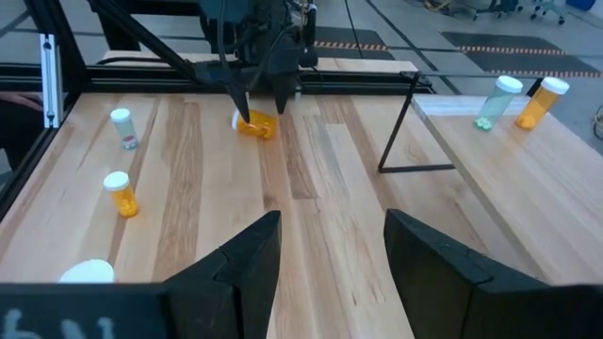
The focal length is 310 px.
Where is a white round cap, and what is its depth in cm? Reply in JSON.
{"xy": [92, 271], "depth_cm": 27.7}
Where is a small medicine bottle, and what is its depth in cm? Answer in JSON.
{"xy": [116, 183], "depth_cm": 35.8}
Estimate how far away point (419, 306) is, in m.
0.08
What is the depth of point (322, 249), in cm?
40.0
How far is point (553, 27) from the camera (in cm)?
410.3
